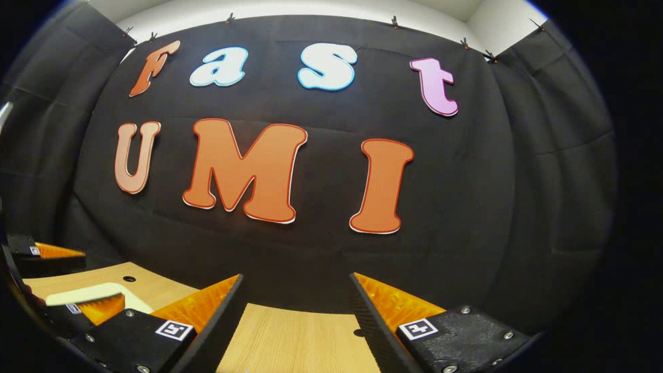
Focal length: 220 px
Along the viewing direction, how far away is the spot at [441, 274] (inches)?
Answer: 25.1 in
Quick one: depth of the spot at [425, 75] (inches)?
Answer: 24.5 in
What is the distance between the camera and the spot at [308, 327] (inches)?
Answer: 22.6 in
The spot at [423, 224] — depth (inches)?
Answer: 24.5 in
